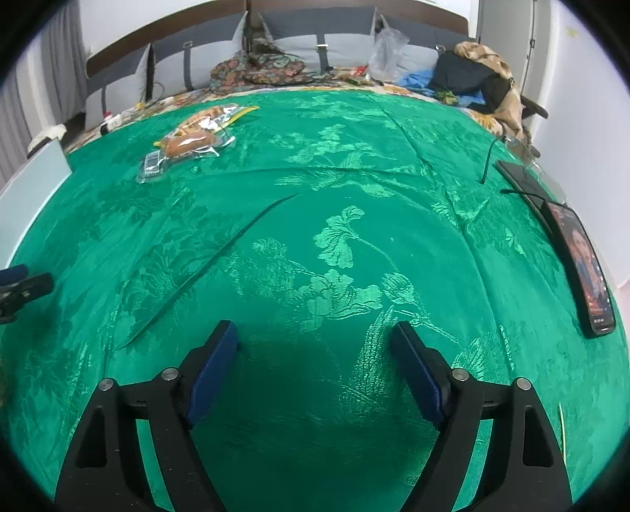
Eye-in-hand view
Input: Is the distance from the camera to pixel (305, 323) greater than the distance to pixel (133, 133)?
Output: no
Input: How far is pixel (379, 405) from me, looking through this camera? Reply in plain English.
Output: It's roughly 0.094 metres from the lens.
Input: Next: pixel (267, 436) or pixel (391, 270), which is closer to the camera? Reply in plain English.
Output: Pixel (267, 436) is nearer.
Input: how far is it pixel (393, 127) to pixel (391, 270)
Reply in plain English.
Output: Just about 0.245 metres.
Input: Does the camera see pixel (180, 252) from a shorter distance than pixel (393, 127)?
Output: yes
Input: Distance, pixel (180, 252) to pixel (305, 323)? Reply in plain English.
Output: I'd say 0.100 metres.
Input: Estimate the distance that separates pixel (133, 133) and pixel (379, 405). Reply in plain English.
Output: Around 0.597 metres.
